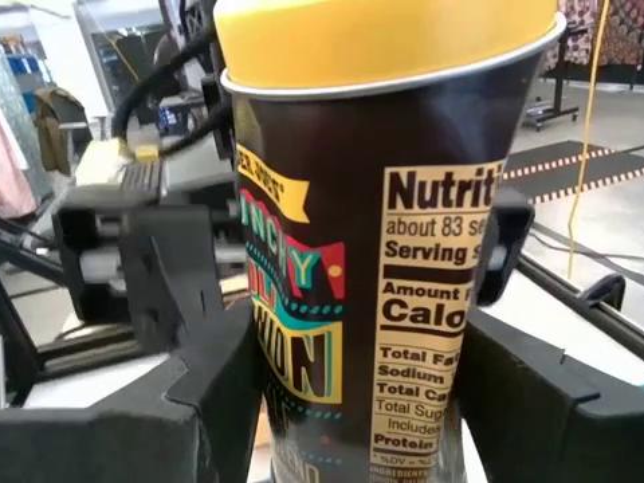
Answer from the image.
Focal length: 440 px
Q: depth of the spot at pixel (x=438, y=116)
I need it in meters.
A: 0.059 meters
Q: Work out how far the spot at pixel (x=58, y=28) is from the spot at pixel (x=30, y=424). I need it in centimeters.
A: 459.6 centimeters
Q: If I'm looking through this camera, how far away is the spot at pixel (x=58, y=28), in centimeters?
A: 362.3 centimeters
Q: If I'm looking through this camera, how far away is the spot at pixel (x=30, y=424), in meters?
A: 0.033 meters
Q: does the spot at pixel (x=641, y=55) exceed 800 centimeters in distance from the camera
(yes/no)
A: No
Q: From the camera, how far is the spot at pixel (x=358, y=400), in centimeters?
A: 8.2 centimeters
